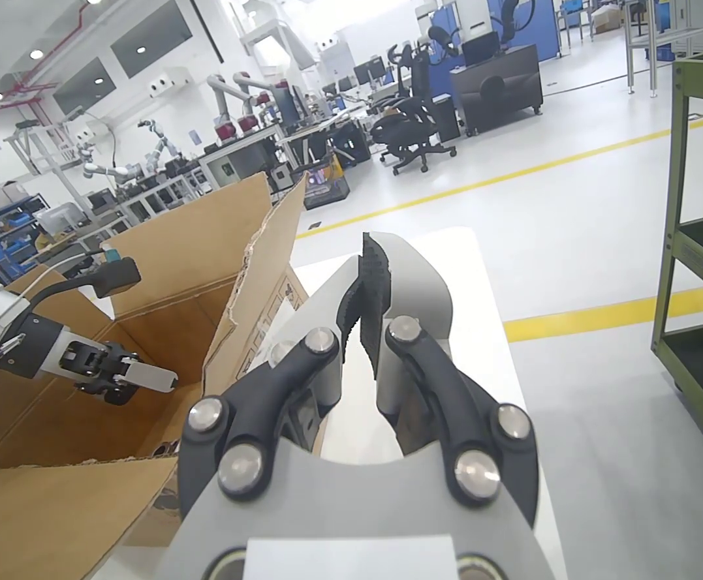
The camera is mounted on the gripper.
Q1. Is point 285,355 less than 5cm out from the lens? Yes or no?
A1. No

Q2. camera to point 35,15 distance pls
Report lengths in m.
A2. Depth: 3.363m.

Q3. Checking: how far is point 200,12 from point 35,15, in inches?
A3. 79.7in or so.

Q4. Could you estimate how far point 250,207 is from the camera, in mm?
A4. Its depth is about 370mm.

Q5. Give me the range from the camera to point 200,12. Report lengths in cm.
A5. 392.5cm from the camera.

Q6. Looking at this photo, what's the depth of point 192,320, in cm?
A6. Somewhere near 44.1cm.

